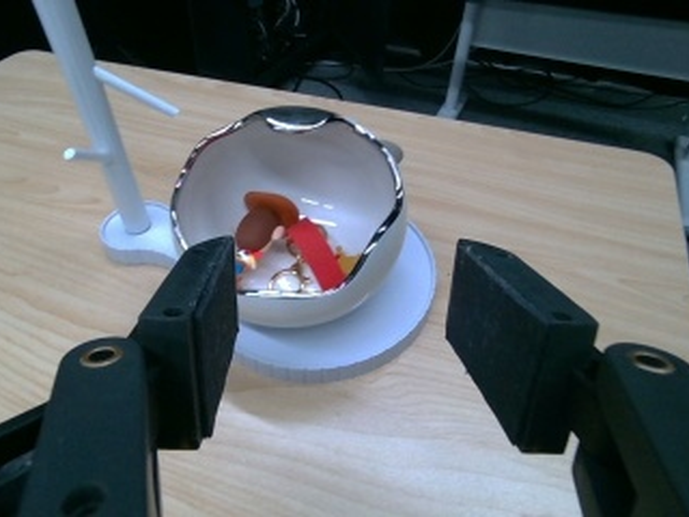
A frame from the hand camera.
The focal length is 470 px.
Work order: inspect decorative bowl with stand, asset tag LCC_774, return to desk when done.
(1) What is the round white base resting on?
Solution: A light wooden table
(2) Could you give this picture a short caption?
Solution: Robot gripper facing a bowl of trinkets
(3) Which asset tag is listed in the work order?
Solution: The asset tag listed is LCC_774.
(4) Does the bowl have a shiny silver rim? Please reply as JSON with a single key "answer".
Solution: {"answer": "yes"}
(5) So how far away from us is pixel (431, 59) in this picture?
Solution: 190.1 cm
(6) pixel (278, 248) further than 40 cm from cam
Solution: no
(7) Could you work out the distance between the white egg-shaped bowl located at (298, 212) and the point located at (91, 106)?
Solution: 14.4 cm
